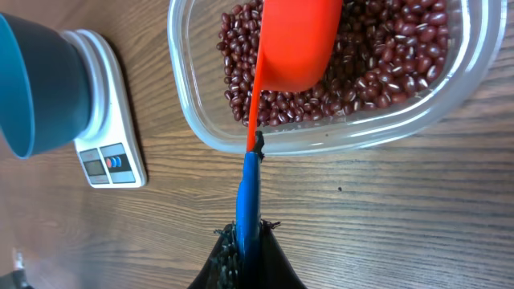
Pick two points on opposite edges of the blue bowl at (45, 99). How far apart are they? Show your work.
Actual size ≈ 13.8 cm
Opposite edges: (45, 27), (45, 151)
Apparent size = 151 - 27 = 124 px
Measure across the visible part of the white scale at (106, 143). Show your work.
Actual size ≈ 21.3 cm
Opposite edges: (79, 29), (117, 187)
Apparent size = √((117 - 79)² + (187 - 29)²) = 163 px
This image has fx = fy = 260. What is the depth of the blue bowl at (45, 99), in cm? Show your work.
Distance = focal length × actual size / apparent size = 260 × 13.8 / 124 = 28.9 cm
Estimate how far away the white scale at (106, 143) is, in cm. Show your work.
Distance = focal length × actual size / apparent size = 260 × 21.3 / 163 = 34.0 cm
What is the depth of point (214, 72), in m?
0.250
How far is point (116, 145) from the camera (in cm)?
33.9
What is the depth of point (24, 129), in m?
0.353
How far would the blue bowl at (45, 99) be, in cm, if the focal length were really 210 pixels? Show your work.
Distance = focal length × actual size / apparent size = 210 × 13.8 / 124 = 23.4 cm
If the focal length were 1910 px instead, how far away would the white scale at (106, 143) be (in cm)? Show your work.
Distance = focal length × actual size / apparent size = 1910 × 21.3 / 163 = 249.6 cm
